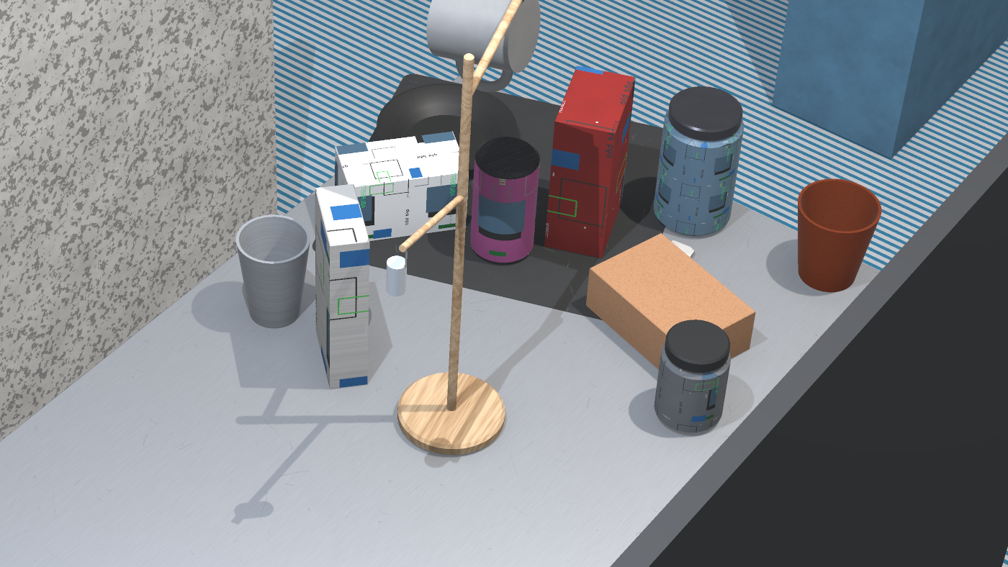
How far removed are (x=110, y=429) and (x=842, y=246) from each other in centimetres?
75.0

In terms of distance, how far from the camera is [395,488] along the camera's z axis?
2163mm

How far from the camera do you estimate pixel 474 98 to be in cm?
258.0

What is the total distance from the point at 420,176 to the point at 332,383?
0.842ft

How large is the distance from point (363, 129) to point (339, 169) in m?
1.277

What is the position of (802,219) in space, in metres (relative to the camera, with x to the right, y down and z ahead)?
(0.302, -0.065, 2.348)

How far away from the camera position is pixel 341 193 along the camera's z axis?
2.185 m

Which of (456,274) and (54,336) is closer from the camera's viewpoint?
(456,274)

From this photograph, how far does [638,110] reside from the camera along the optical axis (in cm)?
374.4

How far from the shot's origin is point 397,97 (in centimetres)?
256.6

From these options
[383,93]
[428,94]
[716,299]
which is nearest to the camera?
[716,299]

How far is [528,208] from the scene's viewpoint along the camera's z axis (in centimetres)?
236.1

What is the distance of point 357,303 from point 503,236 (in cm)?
24.1

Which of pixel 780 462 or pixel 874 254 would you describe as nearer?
pixel 780 462

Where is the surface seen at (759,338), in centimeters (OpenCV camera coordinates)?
(25.8, 5.6, 233.9)

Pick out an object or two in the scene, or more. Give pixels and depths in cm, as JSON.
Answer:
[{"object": "can", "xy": [504, 199], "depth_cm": 233.9}]

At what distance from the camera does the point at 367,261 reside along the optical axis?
2153mm

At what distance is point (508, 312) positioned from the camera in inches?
92.49
